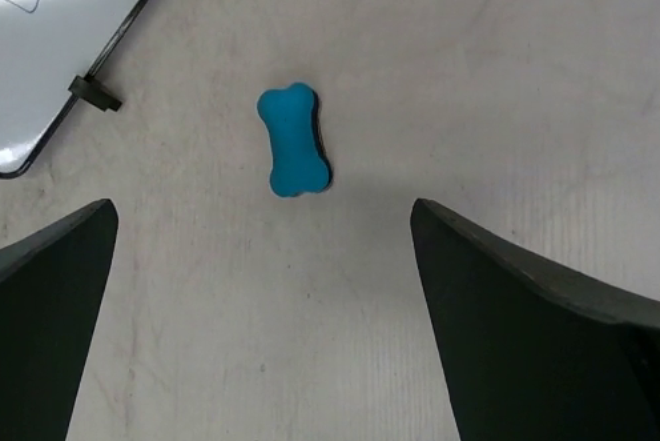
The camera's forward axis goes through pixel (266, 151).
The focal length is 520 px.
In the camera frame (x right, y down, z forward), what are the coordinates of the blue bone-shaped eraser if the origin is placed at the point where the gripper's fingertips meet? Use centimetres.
[1.5, -4.5, 19.3]
